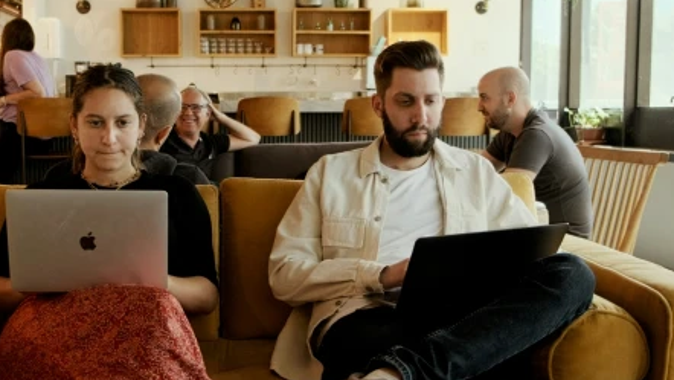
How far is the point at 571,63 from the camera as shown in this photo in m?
8.55

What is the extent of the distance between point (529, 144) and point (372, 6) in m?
6.53

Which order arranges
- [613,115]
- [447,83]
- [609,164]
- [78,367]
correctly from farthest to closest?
[447,83] > [613,115] > [609,164] > [78,367]

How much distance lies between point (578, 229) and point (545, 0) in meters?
6.16

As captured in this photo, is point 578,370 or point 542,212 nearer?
point 578,370

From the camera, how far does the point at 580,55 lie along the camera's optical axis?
334 inches

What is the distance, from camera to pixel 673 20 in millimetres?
6840

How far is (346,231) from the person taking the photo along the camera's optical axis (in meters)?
2.43

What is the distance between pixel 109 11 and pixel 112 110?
25.2 ft

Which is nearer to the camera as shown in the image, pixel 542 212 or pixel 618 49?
pixel 542 212

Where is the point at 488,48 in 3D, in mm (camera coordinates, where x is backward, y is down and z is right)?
(-10016, -1488, 1579)

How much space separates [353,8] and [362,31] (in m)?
0.25

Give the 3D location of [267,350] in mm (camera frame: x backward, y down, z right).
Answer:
(-2458, 427, -185)

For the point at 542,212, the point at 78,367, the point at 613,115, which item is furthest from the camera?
the point at 613,115

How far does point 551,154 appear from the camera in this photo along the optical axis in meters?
3.64

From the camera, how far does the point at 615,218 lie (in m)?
3.70

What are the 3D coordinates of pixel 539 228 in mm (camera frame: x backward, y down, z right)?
(-2088, 84, 440)

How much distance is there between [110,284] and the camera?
2.06 meters

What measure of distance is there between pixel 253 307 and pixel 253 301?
17 millimetres

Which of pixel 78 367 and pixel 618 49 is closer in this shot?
pixel 78 367

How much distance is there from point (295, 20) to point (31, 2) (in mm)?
2728

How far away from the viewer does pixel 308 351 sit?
2.30 metres

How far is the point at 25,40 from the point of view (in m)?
5.80
